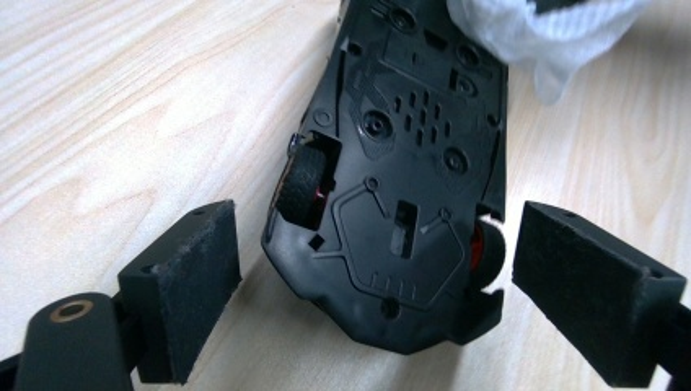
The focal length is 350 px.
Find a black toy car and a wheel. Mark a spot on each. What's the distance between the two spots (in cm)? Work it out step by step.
Black toy car: pixel (385, 250), depth: about 7.6 cm
Wheel: pixel (300, 180), depth: about 7.7 cm
Gap in the image plane: about 2.4 cm
Depth gap = 7.7 - 7.6 = 0.1 cm
Total distance = sqrt(gap in the image plane^2 + depth gap^2) = sqrt(2.4^2 + 0.1^2) = 2.4 cm
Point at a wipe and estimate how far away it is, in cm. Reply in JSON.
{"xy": [550, 41], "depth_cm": 11.3}
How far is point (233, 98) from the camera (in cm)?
14.0
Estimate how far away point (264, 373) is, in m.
0.10
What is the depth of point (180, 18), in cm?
15.6
